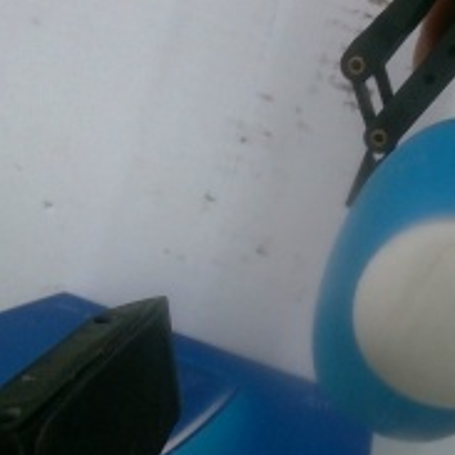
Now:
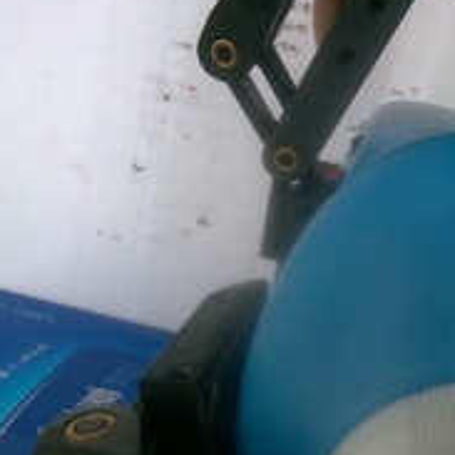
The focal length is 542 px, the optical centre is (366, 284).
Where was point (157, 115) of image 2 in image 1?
[233, 154]
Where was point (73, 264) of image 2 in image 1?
[139, 278]
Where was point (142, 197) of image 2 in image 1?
[210, 224]
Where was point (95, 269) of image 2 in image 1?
[159, 285]
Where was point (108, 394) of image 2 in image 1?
hidden
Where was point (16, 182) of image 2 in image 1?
[100, 201]
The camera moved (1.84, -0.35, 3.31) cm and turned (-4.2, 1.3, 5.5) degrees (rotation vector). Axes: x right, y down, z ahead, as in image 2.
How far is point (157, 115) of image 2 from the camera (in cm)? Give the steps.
In image 1: (233, 154)
Lens distortion: small
With the camera's turn undone = (233, 154) rotated by (4.2, -1.3, -5.5) degrees = (203, 125)
Disparity in x = 203 - 157 = 46 px
Pixels from centre = 203 - 366 = -163 px
Depth = (focal length · move right - pixels from centre · move ahead) / disparity = (542 · 1.84 - (-163) · 3.31) / 46 = (997.28 - (-539.53)) / 46 = 1536.81 / 46 = 33.4 cm
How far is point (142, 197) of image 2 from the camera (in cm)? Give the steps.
In image 1: (210, 224)
Lens distortion: small
With the camera's turn undone = (210, 224) rotated by (4.2, -1.3, -5.5) degrees = (188, 199)
Disparity in x = 188 - 142 = 46 px
Pixels from centre = 188 - 366 = -178 px
Depth = (focal length · move right - pixels from centre · move ahead) / disparity = (542 · 1.84 - (-178) · 3.31) / 46 = (997.28 - (-589.18)) / 46 = 1586.46 / 46 = 34.5 cm
